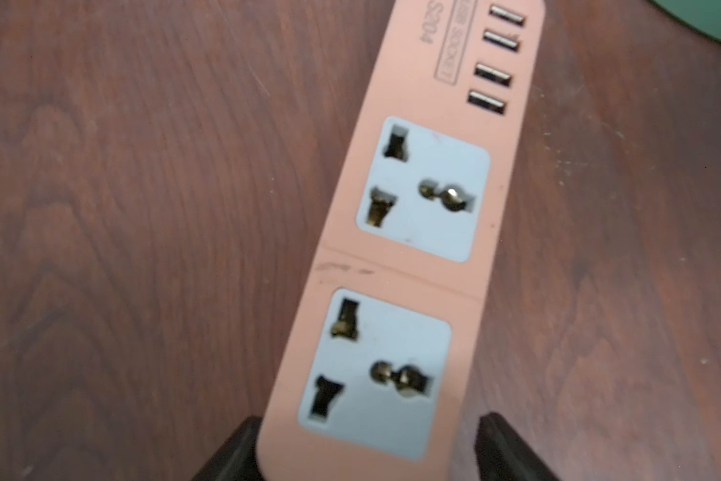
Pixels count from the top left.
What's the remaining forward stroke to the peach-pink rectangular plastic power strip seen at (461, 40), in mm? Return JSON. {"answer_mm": 51}
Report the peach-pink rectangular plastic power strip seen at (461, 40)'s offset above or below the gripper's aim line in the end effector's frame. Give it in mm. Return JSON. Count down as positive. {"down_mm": -94}
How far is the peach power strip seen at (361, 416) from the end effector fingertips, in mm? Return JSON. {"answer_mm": 24}
